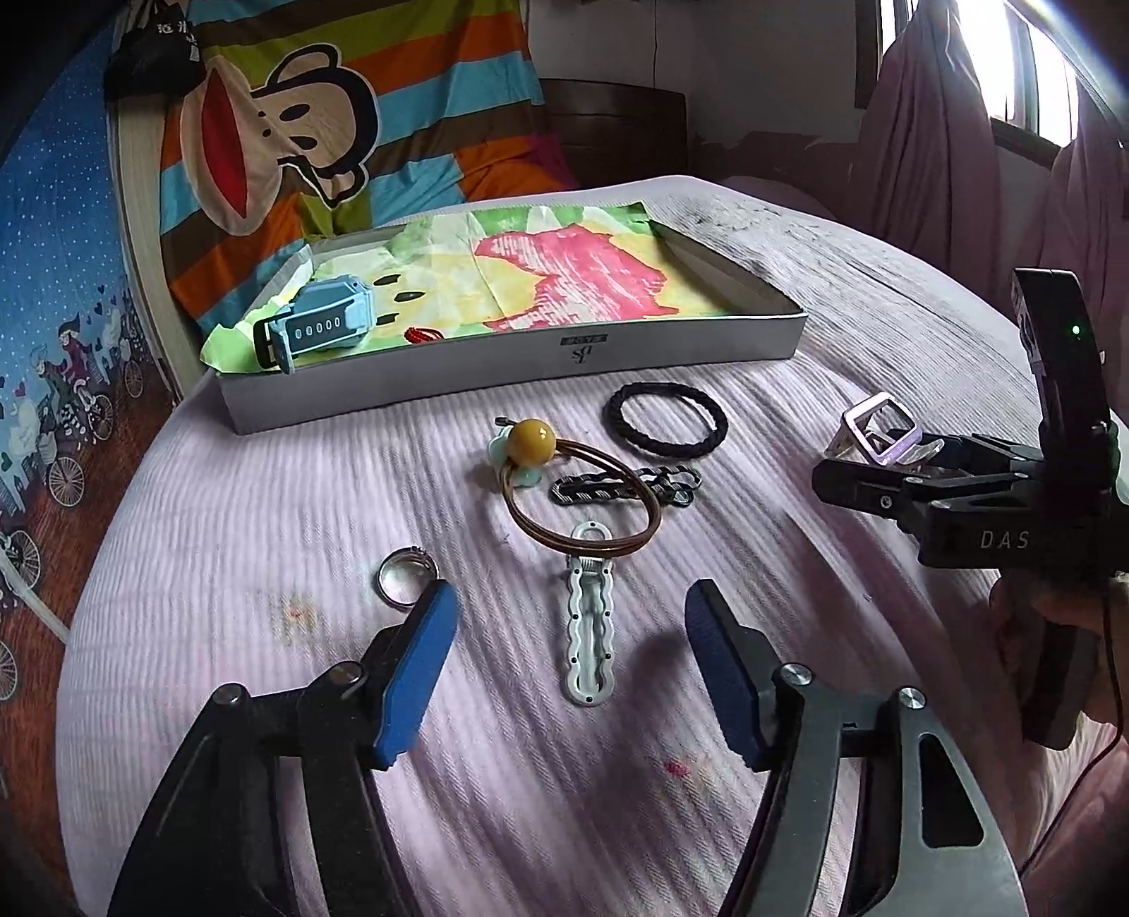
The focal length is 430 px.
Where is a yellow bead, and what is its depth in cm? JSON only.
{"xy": [530, 444], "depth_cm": 15.3}
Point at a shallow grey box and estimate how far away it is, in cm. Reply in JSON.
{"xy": [766, 323], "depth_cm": 22.5}
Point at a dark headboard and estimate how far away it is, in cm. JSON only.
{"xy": [617, 132], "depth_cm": 128.2}
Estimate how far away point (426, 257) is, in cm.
32.8
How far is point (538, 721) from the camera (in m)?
0.100
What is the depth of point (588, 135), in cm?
126.5
